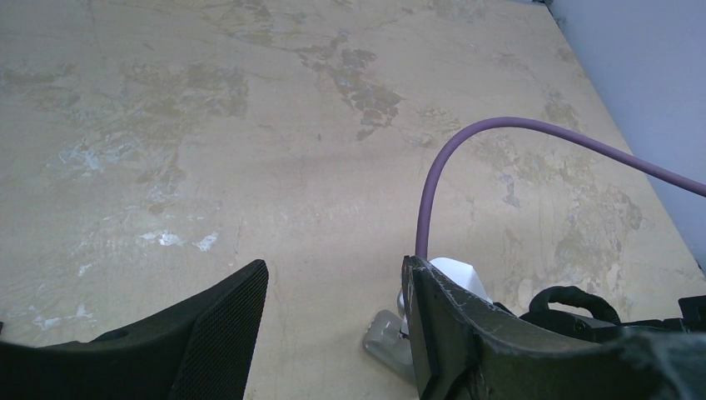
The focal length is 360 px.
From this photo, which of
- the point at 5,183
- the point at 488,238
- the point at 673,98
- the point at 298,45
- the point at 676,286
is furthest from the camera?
the point at 673,98

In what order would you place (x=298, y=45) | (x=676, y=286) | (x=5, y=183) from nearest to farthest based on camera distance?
(x=5, y=183)
(x=298, y=45)
(x=676, y=286)

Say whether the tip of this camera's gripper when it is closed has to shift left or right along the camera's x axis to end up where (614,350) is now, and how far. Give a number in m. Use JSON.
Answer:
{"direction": "right", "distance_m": 0.034}

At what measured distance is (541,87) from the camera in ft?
2.25

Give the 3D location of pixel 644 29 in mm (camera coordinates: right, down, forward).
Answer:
(563, -341, 696)

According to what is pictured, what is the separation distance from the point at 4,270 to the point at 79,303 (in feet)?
0.22

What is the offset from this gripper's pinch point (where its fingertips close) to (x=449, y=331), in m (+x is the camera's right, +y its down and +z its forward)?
(0.028, 0.004, -0.070)

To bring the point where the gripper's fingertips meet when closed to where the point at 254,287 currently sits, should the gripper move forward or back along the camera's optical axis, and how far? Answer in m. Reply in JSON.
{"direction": "back", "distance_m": 0.026}

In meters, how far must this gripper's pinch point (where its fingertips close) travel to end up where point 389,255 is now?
0.29

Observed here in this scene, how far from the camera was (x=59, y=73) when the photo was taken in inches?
15.48

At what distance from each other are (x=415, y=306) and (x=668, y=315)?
0.65 meters

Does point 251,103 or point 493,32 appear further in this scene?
point 493,32

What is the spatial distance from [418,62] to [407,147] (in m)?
0.18

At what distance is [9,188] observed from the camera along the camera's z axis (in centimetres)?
33.4

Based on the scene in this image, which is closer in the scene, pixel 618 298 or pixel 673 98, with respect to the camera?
pixel 618 298

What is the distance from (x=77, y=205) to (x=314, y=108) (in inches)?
11.35

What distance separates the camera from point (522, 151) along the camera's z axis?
0.59 metres

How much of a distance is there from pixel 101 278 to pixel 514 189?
535 millimetres

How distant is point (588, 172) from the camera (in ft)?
2.05

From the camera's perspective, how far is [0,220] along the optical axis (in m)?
0.32

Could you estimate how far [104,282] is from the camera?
0.33 metres

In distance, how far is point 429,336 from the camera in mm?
101

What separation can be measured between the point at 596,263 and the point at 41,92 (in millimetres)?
753

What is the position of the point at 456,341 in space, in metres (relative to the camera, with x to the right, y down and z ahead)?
(0.020, 0.028, 0.073)

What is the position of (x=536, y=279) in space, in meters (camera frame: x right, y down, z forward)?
(0.246, 0.106, 0.492)

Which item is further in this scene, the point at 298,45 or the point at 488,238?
the point at 298,45

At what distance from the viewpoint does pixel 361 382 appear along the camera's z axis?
366 millimetres
